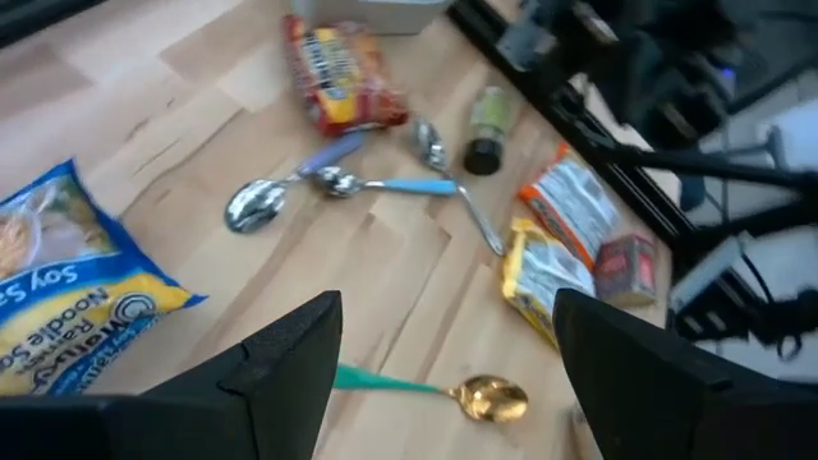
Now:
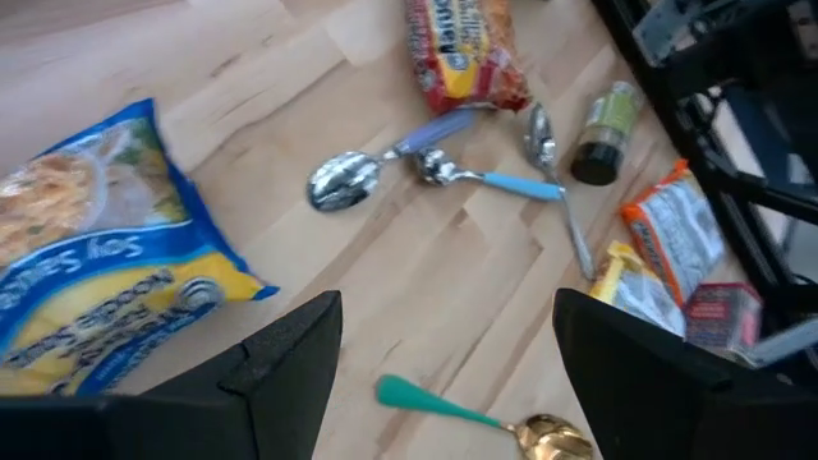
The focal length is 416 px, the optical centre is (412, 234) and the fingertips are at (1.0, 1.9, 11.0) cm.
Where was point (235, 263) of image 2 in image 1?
[164, 280]
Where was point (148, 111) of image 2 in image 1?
[71, 169]
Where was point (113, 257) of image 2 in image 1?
[53, 284]
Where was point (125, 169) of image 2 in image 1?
[55, 215]
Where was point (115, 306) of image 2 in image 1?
[60, 323]
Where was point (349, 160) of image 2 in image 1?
[259, 187]
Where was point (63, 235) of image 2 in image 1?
[8, 273]
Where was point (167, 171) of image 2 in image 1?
[93, 214]
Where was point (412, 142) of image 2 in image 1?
[312, 164]
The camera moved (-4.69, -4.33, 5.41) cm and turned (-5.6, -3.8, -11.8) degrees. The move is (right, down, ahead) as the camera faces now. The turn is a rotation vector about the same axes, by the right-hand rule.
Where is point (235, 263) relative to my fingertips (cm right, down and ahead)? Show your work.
In image 1: (164, 280)
Lens distortion: small
Without the rotation = (164, 280) rotated by (5.6, 3.8, 11.8) degrees = (200, 192)
Disparity in y = 192 − 263 = -71 px
Pixels from centre = 192 − 234 = -42 px
Depth = (focal length × move down − pixels from centre × move ahead) ÷ disparity = (416 × (-4.33) − (-42) × 5.41) ÷ (-71) = (-1801.28 − (-227.22)) ÷ (-71) = -1574.06 ÷ (-71) = 22.2 cm
Right of the camera = (x − centre x) × depth ÷ focal length = (235 − 412) × 22.2 ÷ 416 = -9.4 cm
Down from the camera = (y − centre y) × depth ÷ focal length = (263 − 234) × 22.2 ÷ 416 = 1.5 cm
Offset = (right, down, depth) − fingertips = (-9.4, 1.5, 22.2) − (1.0, 1.9, 11.0) = (-10.4, -0.4, 11.2) cm
Between the fingers? no
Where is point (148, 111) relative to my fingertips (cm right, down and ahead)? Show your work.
In image 1: (71, 169)
Lens distortion: small
Without the rotation = (71, 169) rotated by (5.6, 3.8, 11.8) degrees = (130, 66)
Disparity in y = 66 − 111 = -45 px
Pixels from centre = 66 − 234 = -168 px
Depth = (focal length × move down − pixels from centre × move ahead) ÷ disparity = (416 × (-4.33) − (-168) × 5.41) ÷ (-45) = (-1801.28 − (-908.88)) ÷ (-45) = -892.4 ÷ (-45) = 19.8 cm
Right of the camera = (x − centre x) × depth ÷ focal length = (148 − 412) × 19.8 ÷ 416 = -12.6 cm
Down from the camera = (y − centre y) × depth ÷ focal length = (111 − 234) × 19.8 ÷ 416 = -5.9 cm
Offset = (right, down, depth) − fingertips = (-12.6, -5.9, 19.8) − (1.0, 1.9, 11.0) = (-13.6, -7.8, 8.8) cm
Between the fingers? no
